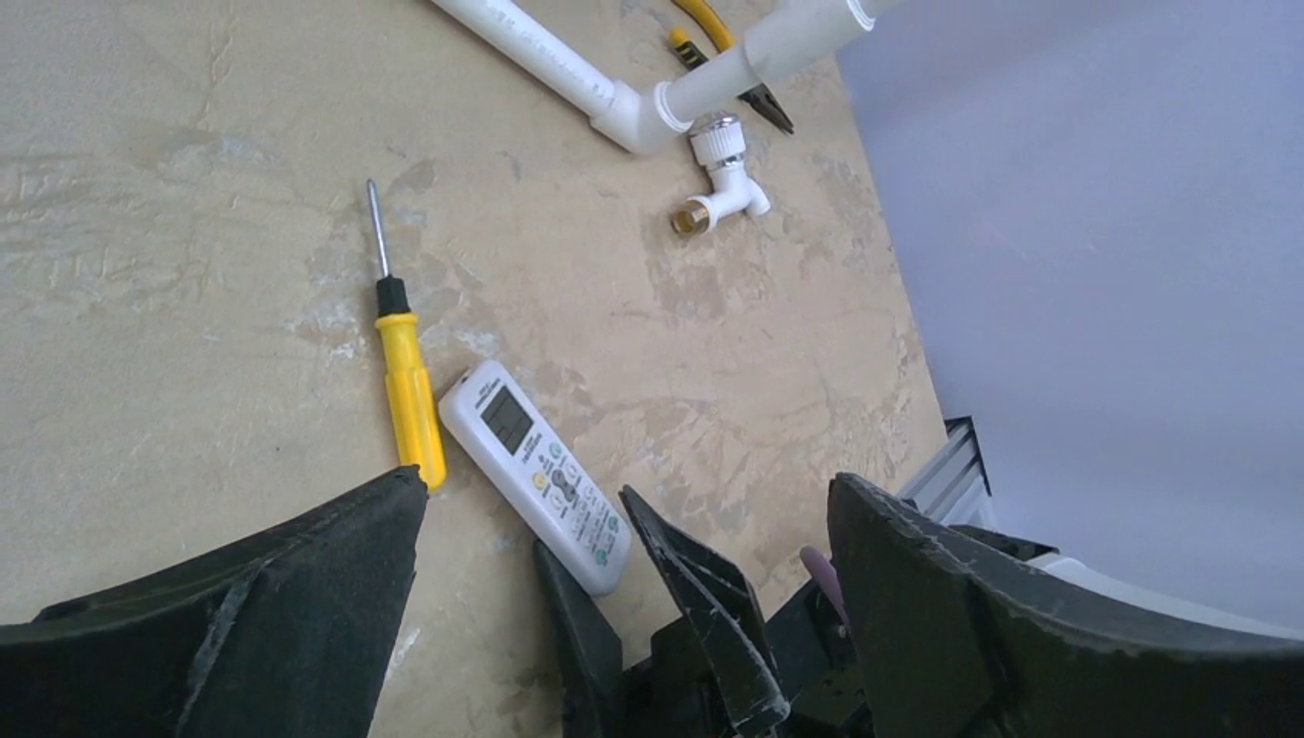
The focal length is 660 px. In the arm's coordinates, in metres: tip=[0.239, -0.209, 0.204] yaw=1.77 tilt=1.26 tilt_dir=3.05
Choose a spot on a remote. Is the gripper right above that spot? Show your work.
Remote: at (495, 423)
Where the gripper would land: (337, 528)
Error right in the picture ≈ 0.057 m
Error up in the picture ≈ 0.052 m
Picture right, in the arm's axes = (cos(yaw), sin(yaw)) = (cos(1.77), sin(1.77)) = (-0.198, 0.980)
Picture up, in the arm's axes = (-sin(yaw), cos(yaw)) = (-0.980, -0.198)
Move = error right * picture right + error up * picture up = 0.057 * (-0.198, 0.980) + 0.052 * (-0.980, -0.198) = (-0.062, 0.046) m
New position = tip + move = (0.239, -0.209) + (-0.062, 0.046) = (0.177, -0.163) m
Length of the move = sqrt((-0.062)^2 + 0.046^2) = 0.077 m
Lined up (within 0.02 m)? 0.077 >= 0.02, so no
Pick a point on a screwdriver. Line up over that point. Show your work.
Screwdriver: at (409, 392)
Where the gripper would land: (337, 528)
Error right in the picture ≈ 0.016 m
Error up in the picture ≈ 0.059 m
Picture right, in the arm's axes = (cos(yaw), sin(yaw)) = (cos(1.77), sin(1.77)) = (-0.198, 0.980)
Picture up, in the arm's axes = (-sin(yaw), cos(yaw)) = (-0.980, -0.198)
Move = error right * picture right + error up * picture up = 0.016 * (-0.198, 0.980) + 0.059 * (-0.980, -0.198) = (-0.061, 0.004) m
New position = tip + move = (0.239, -0.209) + (-0.061, 0.004) = (0.178, -0.205) m
Length of the move = sqrt((-0.061)^2 + 0.004^2) = 0.061 m
Already lined up (within 0.02 m)? 0.061 >= 0.02, so no
